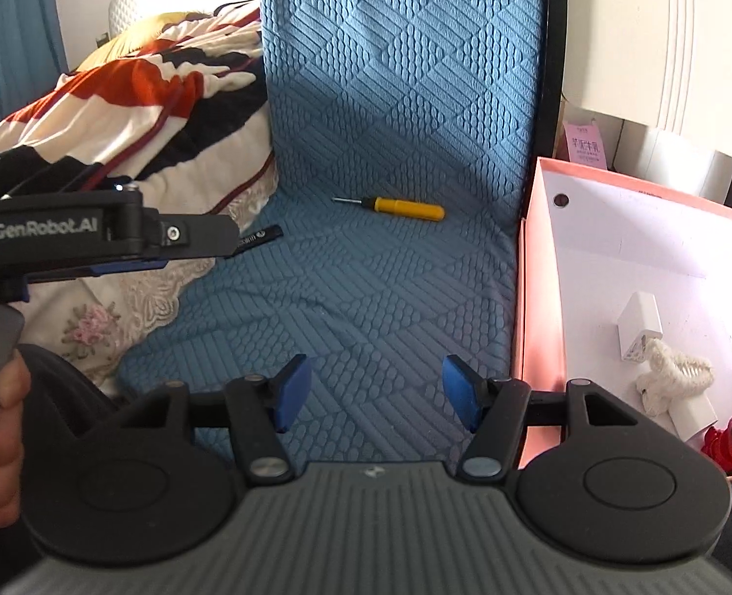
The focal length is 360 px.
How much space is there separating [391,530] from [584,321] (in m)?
0.353

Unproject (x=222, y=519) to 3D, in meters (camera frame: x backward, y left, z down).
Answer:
(-0.044, 0.022, 0.034)

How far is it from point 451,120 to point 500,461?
0.408 meters

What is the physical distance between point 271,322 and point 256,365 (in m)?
0.052

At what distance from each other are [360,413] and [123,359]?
9.94 inches

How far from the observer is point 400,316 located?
14.03 inches

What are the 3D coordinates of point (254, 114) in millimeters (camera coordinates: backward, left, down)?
(-436, 155, -249)

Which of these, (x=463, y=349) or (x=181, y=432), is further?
(x=463, y=349)

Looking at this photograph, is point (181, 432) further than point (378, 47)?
No

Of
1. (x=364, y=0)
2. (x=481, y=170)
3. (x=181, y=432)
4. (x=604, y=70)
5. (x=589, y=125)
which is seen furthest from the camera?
(x=589, y=125)

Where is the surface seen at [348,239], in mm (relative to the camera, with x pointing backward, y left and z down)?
(-444, 21, -72)

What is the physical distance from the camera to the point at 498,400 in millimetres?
82

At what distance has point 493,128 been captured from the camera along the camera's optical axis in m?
0.364

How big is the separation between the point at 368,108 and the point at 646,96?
0.336 meters

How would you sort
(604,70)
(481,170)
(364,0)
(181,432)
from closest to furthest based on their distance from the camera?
(181,432), (604,70), (364,0), (481,170)

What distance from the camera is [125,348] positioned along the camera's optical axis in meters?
0.317

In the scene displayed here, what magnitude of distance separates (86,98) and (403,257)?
1.551 ft

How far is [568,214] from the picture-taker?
1.195 feet

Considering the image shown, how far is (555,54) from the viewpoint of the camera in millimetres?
269

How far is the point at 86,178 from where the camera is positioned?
25.7cm

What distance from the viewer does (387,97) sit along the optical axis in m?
0.387

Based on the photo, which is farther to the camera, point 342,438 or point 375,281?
point 375,281

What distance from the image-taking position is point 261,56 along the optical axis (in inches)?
19.50
